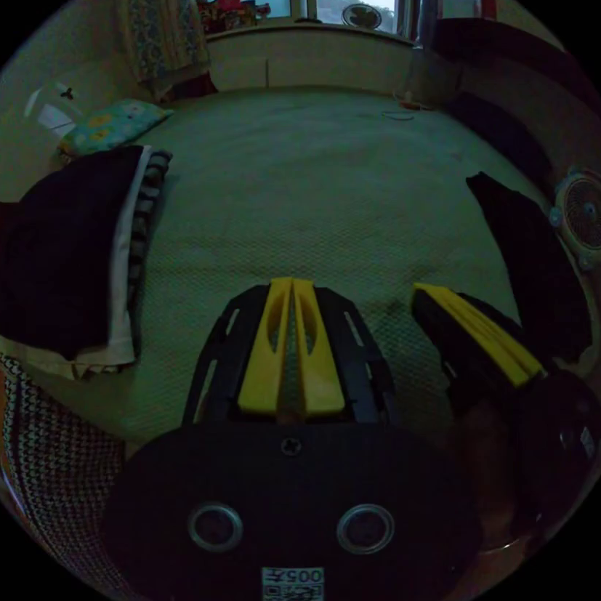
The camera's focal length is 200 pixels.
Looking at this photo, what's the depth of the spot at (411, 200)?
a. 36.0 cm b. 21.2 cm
a. 36.0 cm
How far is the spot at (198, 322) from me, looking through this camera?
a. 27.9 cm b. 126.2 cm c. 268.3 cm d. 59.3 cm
a. 27.9 cm
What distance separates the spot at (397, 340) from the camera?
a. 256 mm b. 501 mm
a. 256 mm
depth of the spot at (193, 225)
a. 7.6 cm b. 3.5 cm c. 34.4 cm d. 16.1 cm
c. 34.4 cm
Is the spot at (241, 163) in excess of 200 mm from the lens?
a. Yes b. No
a. Yes
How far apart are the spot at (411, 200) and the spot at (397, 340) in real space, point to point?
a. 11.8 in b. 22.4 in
a. 11.8 in
